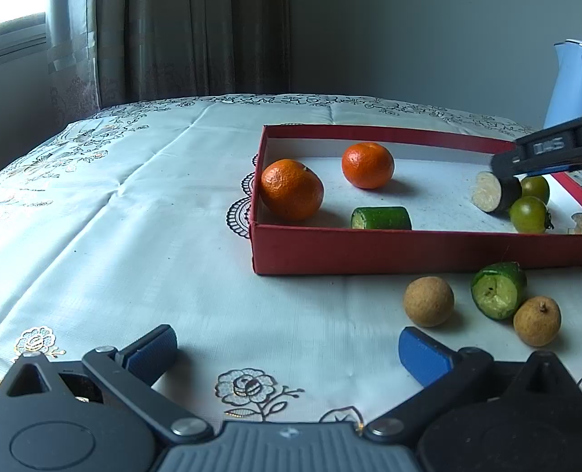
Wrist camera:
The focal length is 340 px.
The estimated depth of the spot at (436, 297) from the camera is one hundred fifty-two millimetres.
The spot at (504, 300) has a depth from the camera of one hundred fifty-three millimetres.
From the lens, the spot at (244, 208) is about two hundred fifty-eight millimetres away.
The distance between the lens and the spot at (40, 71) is five hundred eighty-eight millimetres.
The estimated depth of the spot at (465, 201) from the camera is two hundred seventy-four millimetres.
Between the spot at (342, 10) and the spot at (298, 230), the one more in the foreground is the spot at (298, 230).
